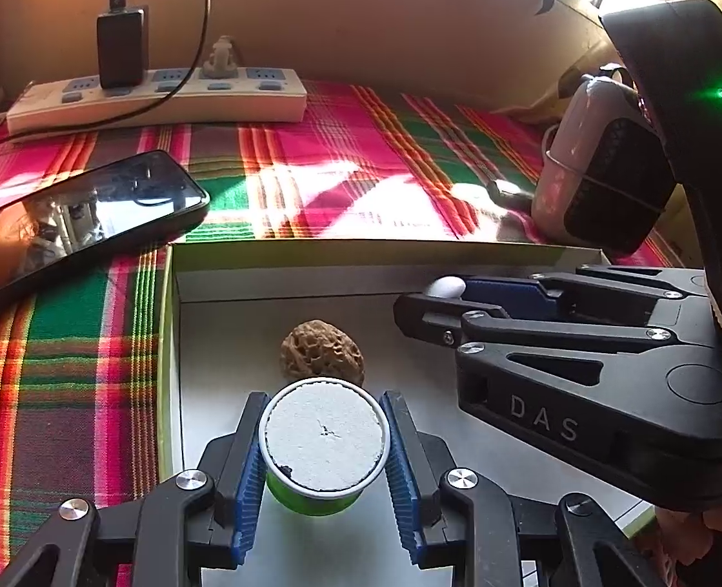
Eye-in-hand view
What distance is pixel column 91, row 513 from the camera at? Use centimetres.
5.6
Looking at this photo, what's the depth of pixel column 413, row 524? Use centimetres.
7.0
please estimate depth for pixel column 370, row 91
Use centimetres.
40.1
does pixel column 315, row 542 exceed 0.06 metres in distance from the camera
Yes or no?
yes
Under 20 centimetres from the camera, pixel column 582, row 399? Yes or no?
yes
